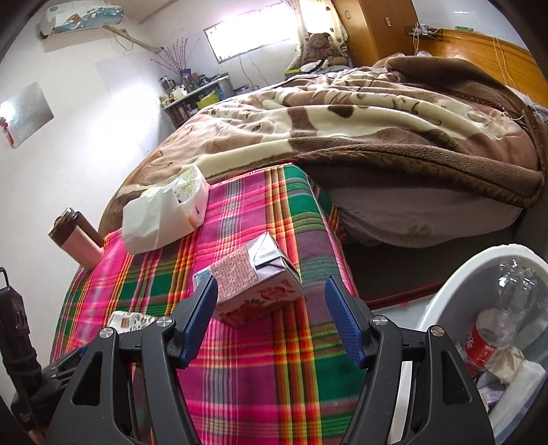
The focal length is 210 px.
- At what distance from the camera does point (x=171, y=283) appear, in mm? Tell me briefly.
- Point (x=171, y=283) has a depth from the camera of 230 millimetres.
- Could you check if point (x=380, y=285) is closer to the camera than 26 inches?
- yes
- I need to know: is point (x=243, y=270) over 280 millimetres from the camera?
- no
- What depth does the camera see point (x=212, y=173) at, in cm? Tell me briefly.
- Point (x=212, y=173) sits 52.1 centimetres from the camera.
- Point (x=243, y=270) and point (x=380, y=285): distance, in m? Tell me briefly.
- Straight-line distance, point (x=243, y=270) to point (x=380, y=285): 0.350 metres.
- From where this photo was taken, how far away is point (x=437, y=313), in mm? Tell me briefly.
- Seen from the camera, point (x=437, y=313) lies at a depth of 110 millimetres.
